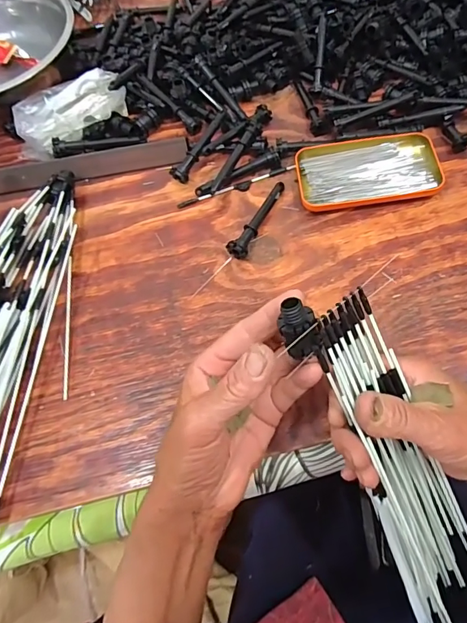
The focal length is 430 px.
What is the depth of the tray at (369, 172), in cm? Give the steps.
Opposite edges: (297, 182), (439, 161)
Physical size ≈ 14.8 cm
Apparent size = √((439 − 297)² + (182 − 161)²) = 144 px
Depth = focal length × physical size ÷ apparent size = 430 × 14.8 ÷ 144 = 44.2 cm
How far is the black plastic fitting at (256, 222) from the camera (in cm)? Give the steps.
Opposite edges: (279, 181), (236, 258)
Physical size ≈ 8.7 cm
Apparent size = √((279 − 236)² + (258 − 181)²) = 88 px
Depth = focal length × physical size ÷ apparent size = 430 × 8.7 ÷ 88 = 42.5 cm
